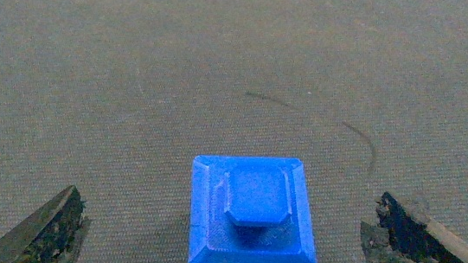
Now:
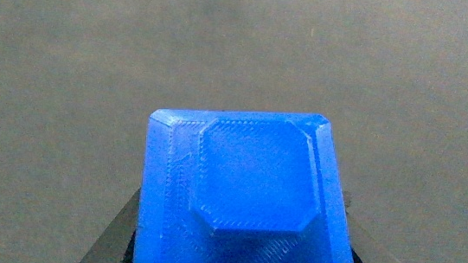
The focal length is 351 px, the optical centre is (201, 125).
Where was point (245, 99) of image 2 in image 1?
[241, 18]
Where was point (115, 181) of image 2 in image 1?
[99, 125]
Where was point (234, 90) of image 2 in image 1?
[228, 9]
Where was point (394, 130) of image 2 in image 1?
[416, 38]
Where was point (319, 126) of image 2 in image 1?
moved
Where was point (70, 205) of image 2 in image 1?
[50, 157]
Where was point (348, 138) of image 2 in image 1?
[363, 53]
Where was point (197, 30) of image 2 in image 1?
out of view
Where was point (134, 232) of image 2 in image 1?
on the gripper
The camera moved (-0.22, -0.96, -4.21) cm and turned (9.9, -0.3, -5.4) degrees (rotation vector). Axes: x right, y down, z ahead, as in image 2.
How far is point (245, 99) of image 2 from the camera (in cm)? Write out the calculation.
In image 1: (241, 18)
Lens distortion: small
Without the rotation = (241, 18) rotated by (-9.9, 0.3, 5.4) degrees = (248, 86)
Shift in y = 86 - 99 = -13 px
Pixels from centre = 86 - 125 = -39 px
Depth = (focal length × move down - pixels from centre × move ahead) / shift = (351 × (-0.96) - (-39) × (-4.21)) / (-13) = (-336.96 - 164.19) / (-13) = -501.15 / (-13) = 38.5 cm
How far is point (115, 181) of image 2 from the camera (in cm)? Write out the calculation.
In image 1: (99, 125)
Lens distortion: small
Without the rotation = (99, 125) rotated by (-9.9, 0.3, 5.4) degrees = (97, 176)
Shift in x = 97 - 115 = -18 px
Pixels from centre = 97 - 201 = -104 px
Depth = (focal length × move right - pixels from centre × move ahead) / shift = (351 × (-0.22) - (-104) × (-4.21)) / (-18) = (-77.22 - 437.84) / (-18) = -515.06 / (-18) = 28.6 cm
